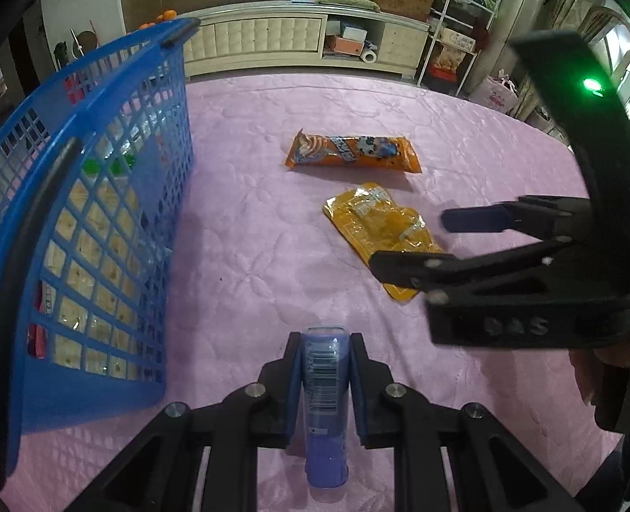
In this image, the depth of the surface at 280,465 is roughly 11.1 cm.
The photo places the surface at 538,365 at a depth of 14.4 cm.
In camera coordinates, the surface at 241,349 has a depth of 14.2 cm.
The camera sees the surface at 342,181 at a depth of 21.0 cm.
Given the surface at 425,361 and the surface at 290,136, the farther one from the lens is the surface at 290,136.
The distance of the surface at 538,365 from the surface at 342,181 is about 22.8 cm.
